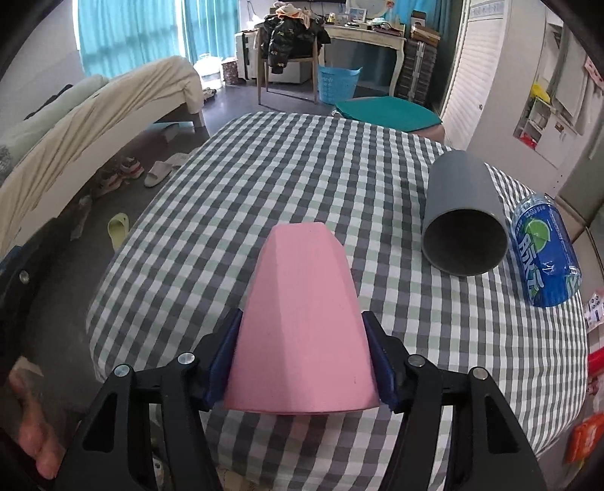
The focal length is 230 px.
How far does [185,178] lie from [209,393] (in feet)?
0.752

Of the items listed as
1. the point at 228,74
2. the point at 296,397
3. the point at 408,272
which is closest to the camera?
the point at 296,397

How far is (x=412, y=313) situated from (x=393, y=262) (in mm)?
43

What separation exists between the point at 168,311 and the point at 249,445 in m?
0.105

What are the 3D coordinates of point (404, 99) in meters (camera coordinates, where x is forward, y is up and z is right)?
(1.638, 1.420, 0.931)

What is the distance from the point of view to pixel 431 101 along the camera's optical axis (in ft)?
5.164

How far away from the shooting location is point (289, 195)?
0.685ft

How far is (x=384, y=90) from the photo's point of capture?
186.9cm

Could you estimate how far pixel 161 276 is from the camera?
15.8cm

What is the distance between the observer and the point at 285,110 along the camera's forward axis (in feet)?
4.956

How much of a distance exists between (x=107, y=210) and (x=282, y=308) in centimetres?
136.7

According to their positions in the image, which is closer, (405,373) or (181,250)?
(405,373)

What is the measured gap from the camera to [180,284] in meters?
0.156

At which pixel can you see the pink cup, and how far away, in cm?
[302, 325], 8.6 cm

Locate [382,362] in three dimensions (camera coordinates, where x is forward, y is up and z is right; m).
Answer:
(0.074, -0.039, 0.029)

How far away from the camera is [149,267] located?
0.532ft

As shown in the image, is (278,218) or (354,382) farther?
(278,218)

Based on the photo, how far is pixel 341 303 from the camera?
0.094 metres
